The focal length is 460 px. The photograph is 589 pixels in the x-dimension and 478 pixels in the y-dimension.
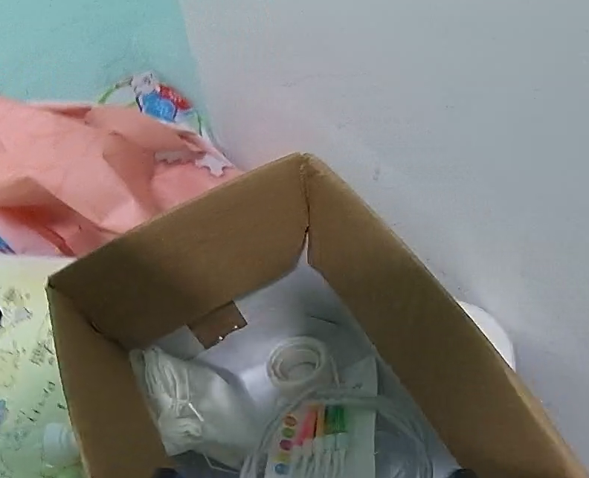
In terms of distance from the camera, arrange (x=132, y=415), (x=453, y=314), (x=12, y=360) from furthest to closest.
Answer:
(x=12, y=360), (x=132, y=415), (x=453, y=314)

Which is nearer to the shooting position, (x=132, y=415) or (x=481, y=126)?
(x=132, y=415)

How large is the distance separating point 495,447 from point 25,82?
0.668 m

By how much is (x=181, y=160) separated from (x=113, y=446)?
340 millimetres

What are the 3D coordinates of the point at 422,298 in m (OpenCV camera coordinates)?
(0.045, 0.020, 0.156)

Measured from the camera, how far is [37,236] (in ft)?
1.380

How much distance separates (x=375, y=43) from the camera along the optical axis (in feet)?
0.880

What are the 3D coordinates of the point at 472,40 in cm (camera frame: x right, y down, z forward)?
(8.8, -10.9, 21.1)

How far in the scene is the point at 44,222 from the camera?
1.349 feet

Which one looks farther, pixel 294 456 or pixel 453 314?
pixel 294 456

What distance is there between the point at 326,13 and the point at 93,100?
0.460 m

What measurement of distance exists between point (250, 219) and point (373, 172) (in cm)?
15.4

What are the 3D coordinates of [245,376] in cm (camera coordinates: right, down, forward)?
(-3.0, 8.1, 26.2)

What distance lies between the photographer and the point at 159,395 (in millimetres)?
215

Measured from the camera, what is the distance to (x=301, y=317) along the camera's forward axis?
0.264 m

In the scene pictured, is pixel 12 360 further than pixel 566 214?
Yes

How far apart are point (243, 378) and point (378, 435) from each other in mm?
87

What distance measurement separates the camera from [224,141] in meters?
0.507

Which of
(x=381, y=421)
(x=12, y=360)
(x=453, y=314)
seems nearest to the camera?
(x=453, y=314)

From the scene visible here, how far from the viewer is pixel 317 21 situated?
29.8 cm

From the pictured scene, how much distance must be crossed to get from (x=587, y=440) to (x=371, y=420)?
0.583 ft

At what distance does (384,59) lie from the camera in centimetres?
26.9

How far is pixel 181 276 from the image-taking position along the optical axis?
21.0 cm
